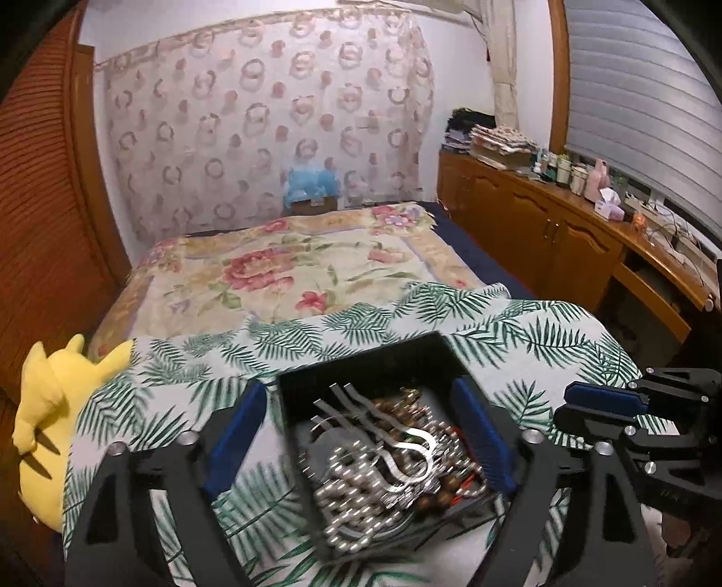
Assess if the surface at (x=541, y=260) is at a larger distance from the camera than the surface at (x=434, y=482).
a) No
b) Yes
b

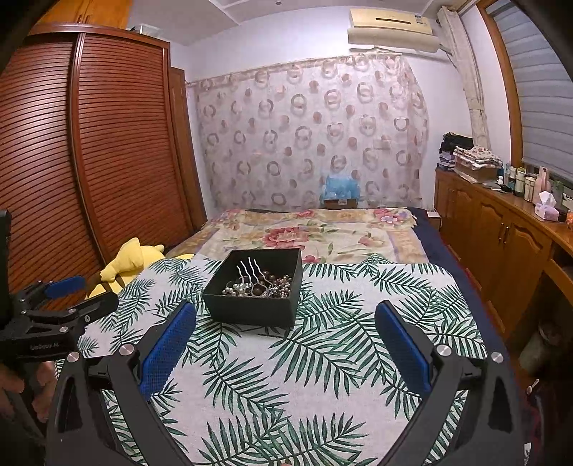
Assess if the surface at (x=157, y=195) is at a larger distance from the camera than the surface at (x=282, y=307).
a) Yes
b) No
a

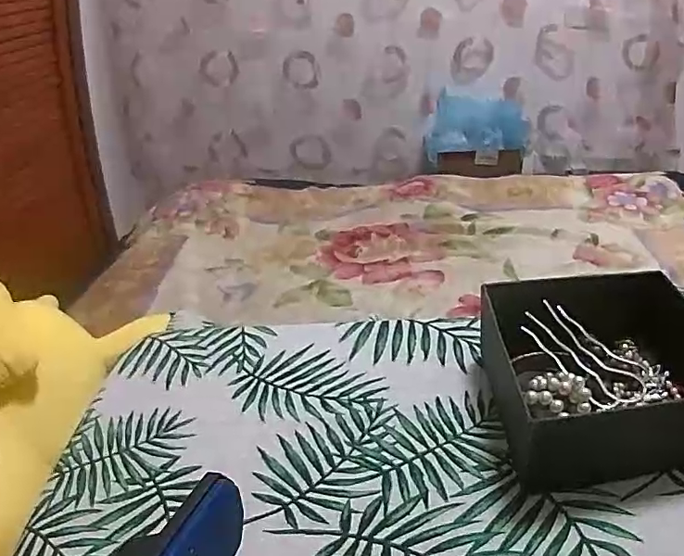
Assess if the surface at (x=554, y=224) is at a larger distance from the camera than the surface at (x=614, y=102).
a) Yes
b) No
b

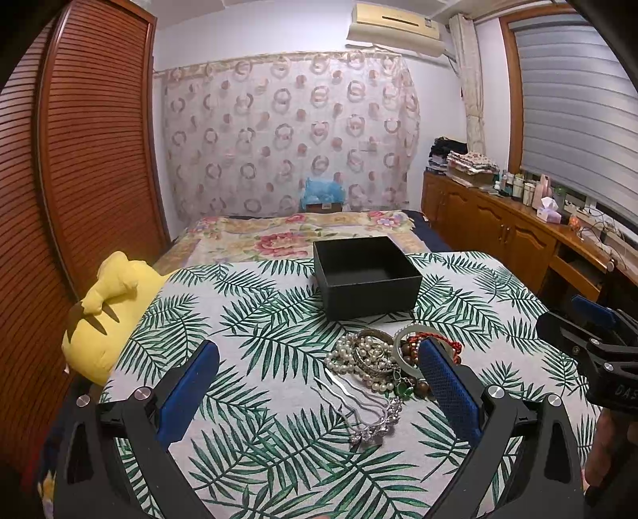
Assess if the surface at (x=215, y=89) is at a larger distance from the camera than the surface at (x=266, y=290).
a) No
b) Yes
b

